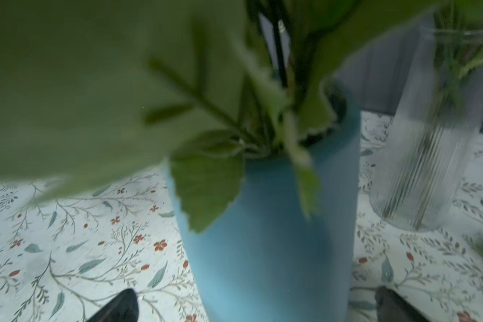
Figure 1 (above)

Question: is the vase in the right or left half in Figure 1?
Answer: right

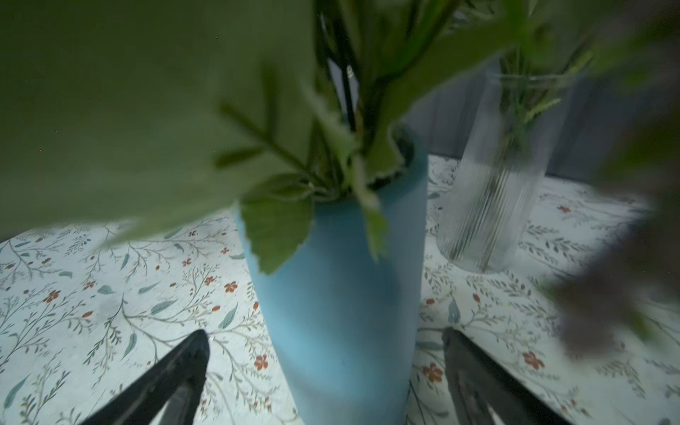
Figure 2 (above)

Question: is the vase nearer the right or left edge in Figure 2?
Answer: right

